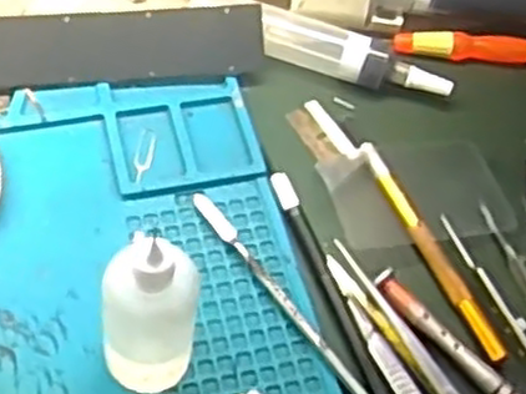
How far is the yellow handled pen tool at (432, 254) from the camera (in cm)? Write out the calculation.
Edge pixels: (362, 145), (503, 362)
Physical size across the view: about 11.7 cm
Size in pixels = sqrt((503 - 362)^2 + (362 - 145)^2) = 259 px
Focal length: about 900 px
Depth = focal length * physical size / size in pixels = 900 * 11.7 / 259 = 40.7 cm
